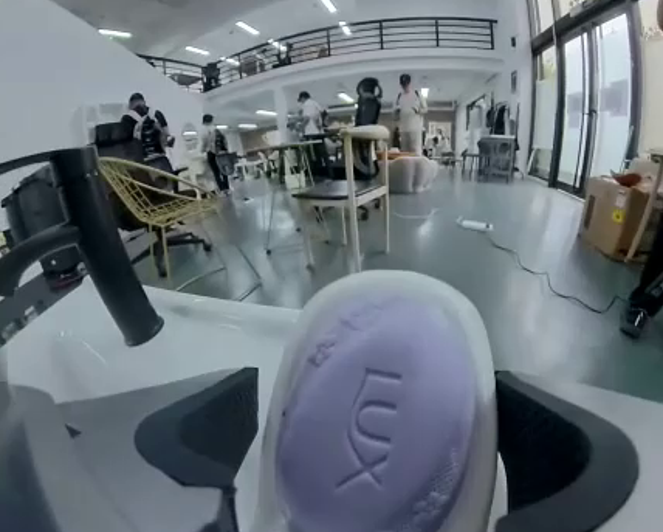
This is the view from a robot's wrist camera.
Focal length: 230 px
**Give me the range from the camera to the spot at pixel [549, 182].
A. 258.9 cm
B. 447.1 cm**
A

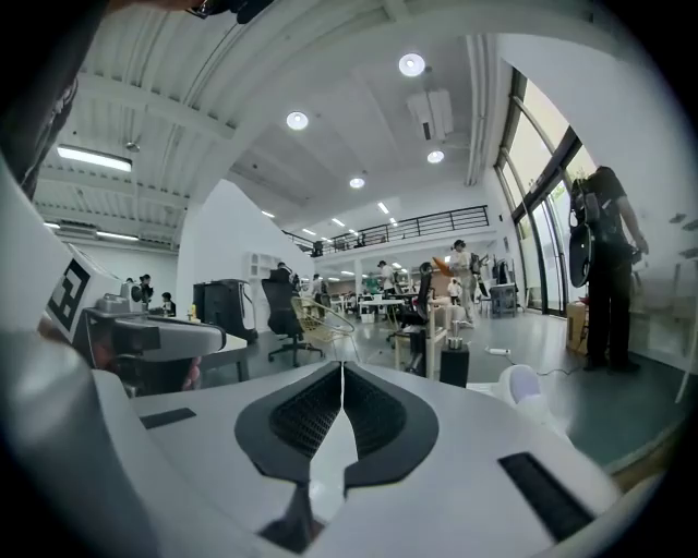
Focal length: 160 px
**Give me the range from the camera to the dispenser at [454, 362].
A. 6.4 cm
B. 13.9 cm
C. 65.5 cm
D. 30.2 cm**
D

